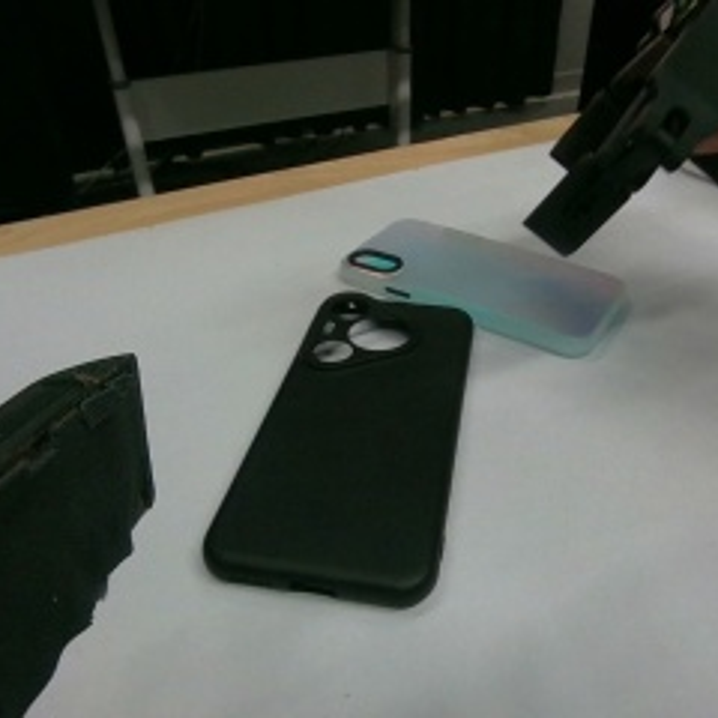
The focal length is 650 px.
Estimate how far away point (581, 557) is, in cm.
21.9
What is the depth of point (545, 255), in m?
0.37
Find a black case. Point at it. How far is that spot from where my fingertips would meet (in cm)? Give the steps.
Where the fingertips would meet: at (462, 403), depth ≈ 11.4 cm
Black case: at (351, 450), depth ≈ 24.3 cm
Ahead = object depth − fingertip depth = 24.3 − 11.4 = 12.9 cm
Right of the fingertips ≈ -3.0 cm
Down from the fingertips ≈ 2.6 cm
Total distance = √(ahead² + right² + down²) = √(12.9² + (-3.0)² + 2.6²) = 13.5 cm
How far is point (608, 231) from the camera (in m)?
0.41
